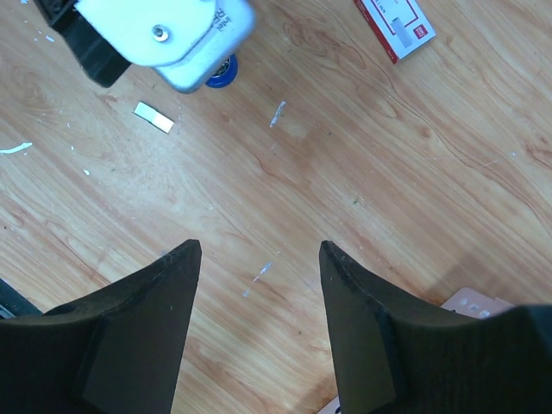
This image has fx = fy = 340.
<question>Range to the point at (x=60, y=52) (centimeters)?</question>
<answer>30.7 cm.</answer>
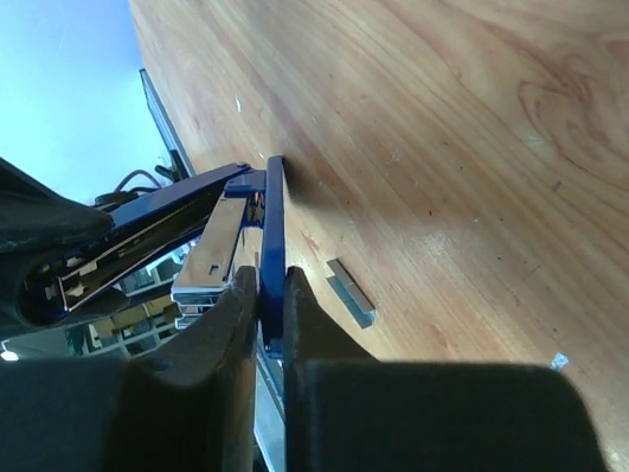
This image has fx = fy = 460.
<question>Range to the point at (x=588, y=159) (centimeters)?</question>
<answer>9.7 cm.</answer>
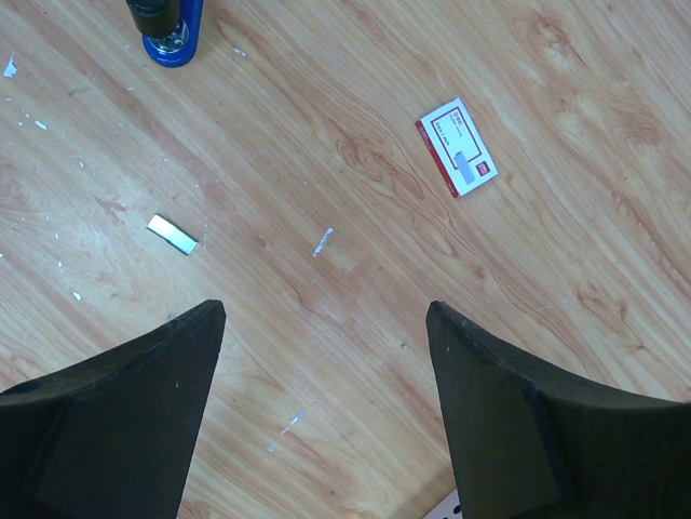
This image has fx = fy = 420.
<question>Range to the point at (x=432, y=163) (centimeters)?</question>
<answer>34.2 cm.</answer>
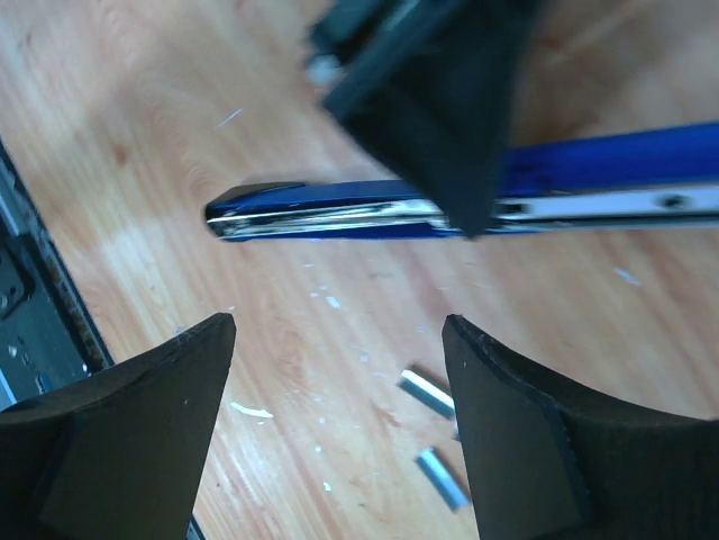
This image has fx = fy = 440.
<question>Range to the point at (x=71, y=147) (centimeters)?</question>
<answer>34.4 cm.</answer>
